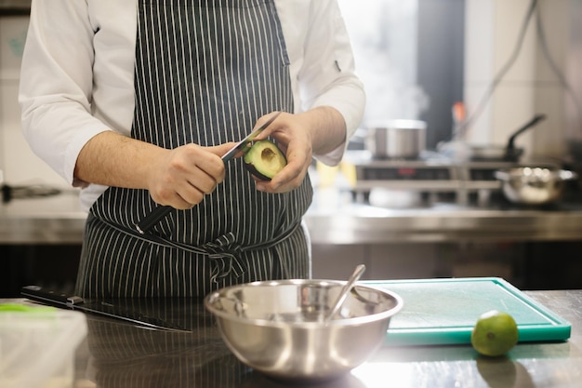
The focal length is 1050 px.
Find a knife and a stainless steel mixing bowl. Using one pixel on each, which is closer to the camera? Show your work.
Knife: at (95, 308), depth ≈ 174.1 cm
Stainless steel mixing bowl: at (301, 327), depth ≈ 138.7 cm
Comparison: 138.7 < 174.1
Closer: stainless steel mixing bowl
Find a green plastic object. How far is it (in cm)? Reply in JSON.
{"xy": [464, 309], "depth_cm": 172.4}
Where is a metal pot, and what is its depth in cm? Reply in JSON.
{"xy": [534, 184], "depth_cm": 300.2}
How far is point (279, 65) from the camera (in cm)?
203.2
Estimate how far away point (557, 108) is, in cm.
343.7
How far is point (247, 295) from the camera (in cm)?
157.4
